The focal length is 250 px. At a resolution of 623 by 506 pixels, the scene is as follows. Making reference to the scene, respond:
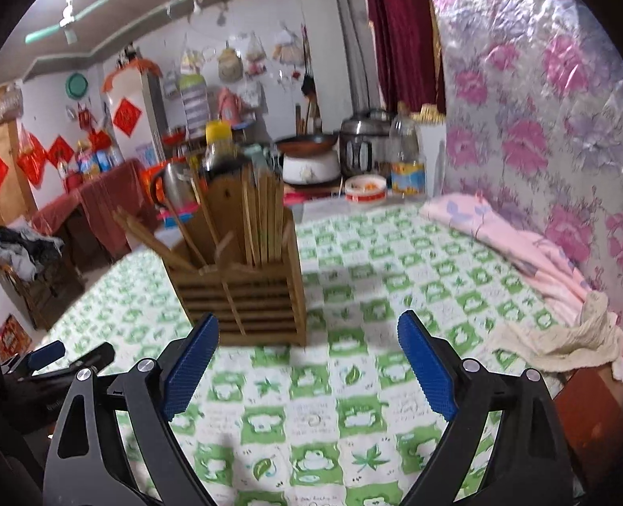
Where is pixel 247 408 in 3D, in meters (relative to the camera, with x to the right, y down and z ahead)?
(-0.065, 0.158, 0.208)

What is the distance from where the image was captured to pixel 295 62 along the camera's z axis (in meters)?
1.76

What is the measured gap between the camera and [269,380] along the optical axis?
23.9 centimetres

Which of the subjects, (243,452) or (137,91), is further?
(137,91)

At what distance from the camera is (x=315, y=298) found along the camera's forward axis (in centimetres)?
35.4

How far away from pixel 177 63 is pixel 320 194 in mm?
2324

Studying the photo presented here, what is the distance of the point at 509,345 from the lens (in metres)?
0.20

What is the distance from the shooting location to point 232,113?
5.729 ft

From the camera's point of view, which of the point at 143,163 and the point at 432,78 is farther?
the point at 143,163

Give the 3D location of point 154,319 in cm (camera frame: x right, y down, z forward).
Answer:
(-26.3, 11.4, 34.1)

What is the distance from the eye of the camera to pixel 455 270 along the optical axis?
35.1cm

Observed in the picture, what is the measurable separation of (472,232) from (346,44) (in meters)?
2.10

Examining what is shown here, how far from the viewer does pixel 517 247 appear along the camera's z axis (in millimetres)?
315

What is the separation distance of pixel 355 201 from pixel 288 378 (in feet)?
1.64

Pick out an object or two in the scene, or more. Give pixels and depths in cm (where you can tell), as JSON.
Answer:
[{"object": "bottle", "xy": [406, 160], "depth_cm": 62.5}, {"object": "cream rag", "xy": [568, 340]}, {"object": "slatted wooden utensil holder", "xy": [249, 300], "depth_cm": 25.2}, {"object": "rice cooker", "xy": [364, 144], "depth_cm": 78.5}, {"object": "pink folded cloth", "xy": [508, 240], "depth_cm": 33.7}]

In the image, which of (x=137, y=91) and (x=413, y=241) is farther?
(x=137, y=91)

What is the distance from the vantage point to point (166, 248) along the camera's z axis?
23.0 centimetres

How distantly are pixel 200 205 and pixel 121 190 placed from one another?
1889 mm
